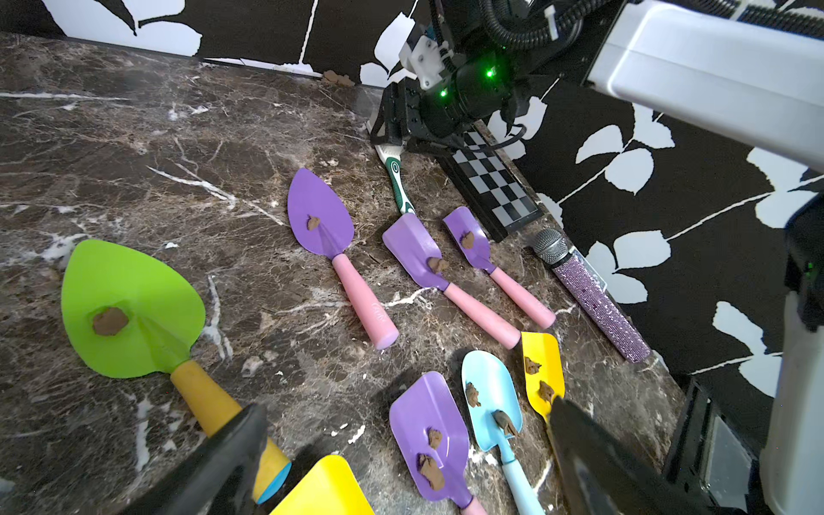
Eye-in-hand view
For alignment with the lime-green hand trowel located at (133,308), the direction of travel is left.
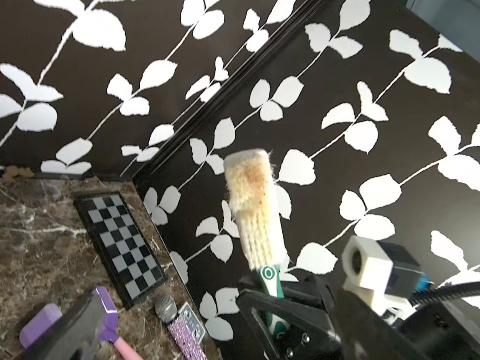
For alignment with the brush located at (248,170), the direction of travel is right.
